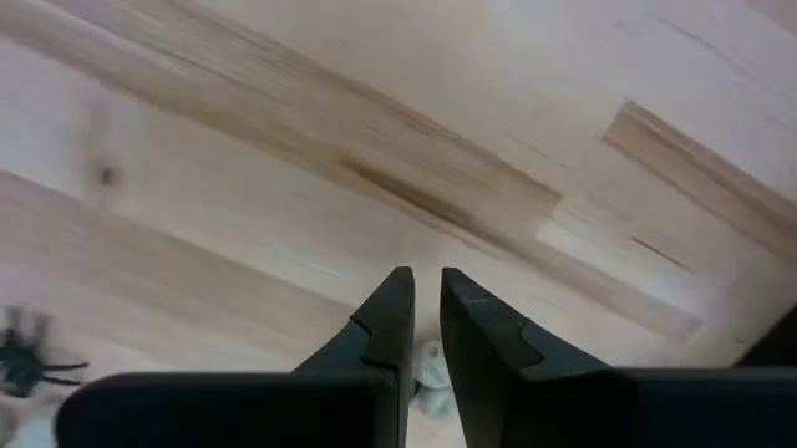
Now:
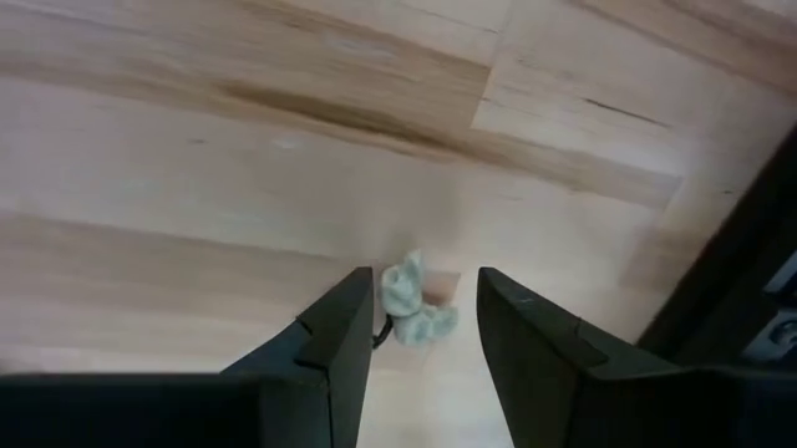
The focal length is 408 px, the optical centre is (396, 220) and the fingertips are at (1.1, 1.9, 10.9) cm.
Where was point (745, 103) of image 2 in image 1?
[764, 269]
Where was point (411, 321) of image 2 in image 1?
[437, 395]
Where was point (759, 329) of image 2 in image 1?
out of view
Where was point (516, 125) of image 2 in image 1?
[569, 244]
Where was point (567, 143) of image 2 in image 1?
[607, 268]
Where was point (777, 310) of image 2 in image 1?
out of view
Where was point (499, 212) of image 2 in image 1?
[535, 312]
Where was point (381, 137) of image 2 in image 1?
[456, 228]
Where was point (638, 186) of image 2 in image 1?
[659, 317]
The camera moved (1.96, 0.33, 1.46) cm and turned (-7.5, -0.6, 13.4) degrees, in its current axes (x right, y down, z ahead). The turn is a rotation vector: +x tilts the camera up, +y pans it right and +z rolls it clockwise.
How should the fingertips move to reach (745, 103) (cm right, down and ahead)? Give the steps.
In image 1: (764, 269)
Lens distortion: small
Corrected for the turn = (764, 269) rotated by (7.5, 0.6, -13.4) degrees = (769, 128)
Shift in y = 128 − 103 = 25 px
Pixels from centre = 128 − 220 = -92 px
Depth = (focal length × move down − pixels from centre × move ahead) / shift = (408 × 0.33 − (-92) × 1.46) / 25 = (134.64 − (-134.32)) / 25 = 268.96 / 25 = 10.8 cm
Right of the camera ≈ 9.4 cm
Down from the camera ≈ -3.1 cm
From the fingertips = (right, down, depth) − fingertips = (9.4, -3.1, 10.8) − (1.1, 1.9, 10.9) = (8.3, -5.0, -0.1) cm
Between the fingers? no
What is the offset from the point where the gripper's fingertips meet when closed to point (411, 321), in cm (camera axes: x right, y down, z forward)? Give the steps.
In image 1: (437, 395)
Lens distortion: small
Corrected for the turn = (437, 395) rotated by (7.5, 0.6, -13.4) degrees = (471, 322)
Shift in x = 471 − 411 = 60 px
Pixels from centre = 471 − 396 = 75 px
Depth = (focal length × move right − pixels from centre × move ahead) / shift = (408 × 1.96 − 75 × 1.46) / 60 = (799.68 − 109.5) / 60 = 690.18 / 60 = 11.5 cm
Right of the camera = (x − centre x) × depth / focal length = (411 − 396) × 11.5 / 408 = 0.4 cm
Down from the camera = (y − centre y) × depth / focal length = (321 − 220) × 11.5 / 408 = 2.8 cm
From the fingertips = (right, down, depth) − fingertips = (0.4, 2.8, 11.5) − (1.1, 1.9, 10.9) = (-0.7, 0.9, 0.6) cm
Between the fingers? maybe
